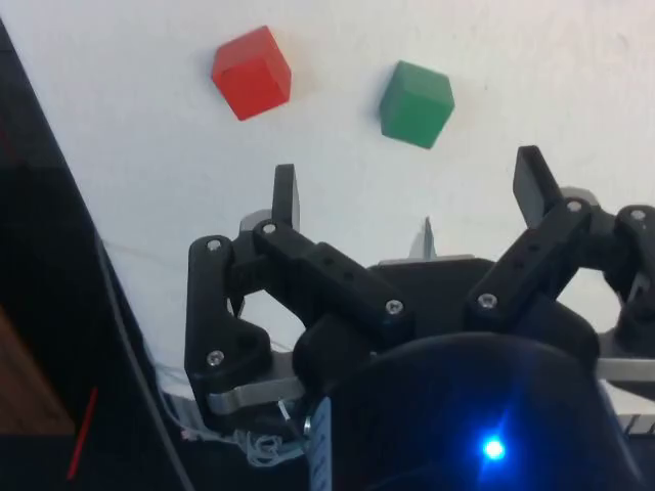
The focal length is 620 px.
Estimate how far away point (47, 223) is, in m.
1.772
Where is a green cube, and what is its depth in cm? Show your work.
Pixel: (417, 104)
Opposite edges: (405, 140), (429, 70)
Size in pixels = √((429 - 405)² + (140 - 70)²) = 74 px
Real size ≈ 6.6 cm
Depth = focal length · real size / size in pixels = 620 · 6.6 / 74 = 55.3 cm
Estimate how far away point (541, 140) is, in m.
0.623
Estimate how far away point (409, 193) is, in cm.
67.7
